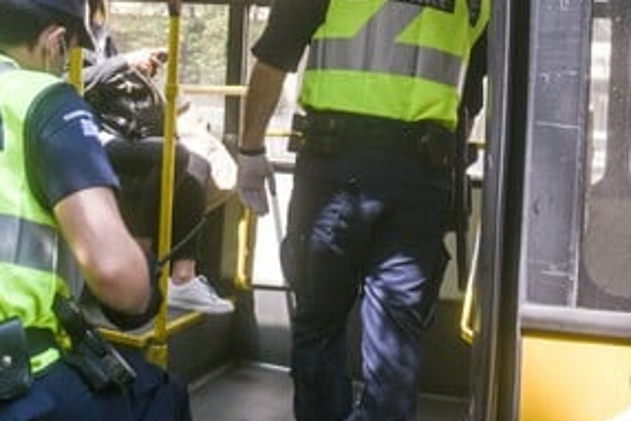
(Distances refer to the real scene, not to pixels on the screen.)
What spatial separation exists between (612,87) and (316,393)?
1.93 m

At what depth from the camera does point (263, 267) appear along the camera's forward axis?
593 centimetres

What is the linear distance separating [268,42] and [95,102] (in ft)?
5.81

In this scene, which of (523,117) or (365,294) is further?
(365,294)

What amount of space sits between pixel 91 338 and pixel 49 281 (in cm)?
19

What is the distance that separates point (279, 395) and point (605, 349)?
128 inches

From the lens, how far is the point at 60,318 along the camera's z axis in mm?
2436

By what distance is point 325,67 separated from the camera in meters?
3.74

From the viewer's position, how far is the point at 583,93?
7.40 feet

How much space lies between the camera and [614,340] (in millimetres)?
2258

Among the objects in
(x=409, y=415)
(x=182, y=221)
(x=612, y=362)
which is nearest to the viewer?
(x=612, y=362)

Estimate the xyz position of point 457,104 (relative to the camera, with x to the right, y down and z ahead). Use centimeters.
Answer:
(41, -31, 376)

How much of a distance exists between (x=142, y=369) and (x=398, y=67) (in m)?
1.36

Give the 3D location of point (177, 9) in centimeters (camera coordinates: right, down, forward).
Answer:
(-47, -69, 439)

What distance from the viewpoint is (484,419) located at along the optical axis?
7.32 feet

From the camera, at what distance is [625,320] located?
2.26 meters

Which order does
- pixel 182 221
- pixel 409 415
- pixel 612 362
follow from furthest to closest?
1. pixel 182 221
2. pixel 409 415
3. pixel 612 362

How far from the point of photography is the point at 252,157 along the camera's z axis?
13.2ft

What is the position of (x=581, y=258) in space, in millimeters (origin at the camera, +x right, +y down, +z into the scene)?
(455, 82, 2291)

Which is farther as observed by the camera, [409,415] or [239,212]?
[239,212]

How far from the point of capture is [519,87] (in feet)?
7.48

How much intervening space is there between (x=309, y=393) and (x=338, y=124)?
85 centimetres
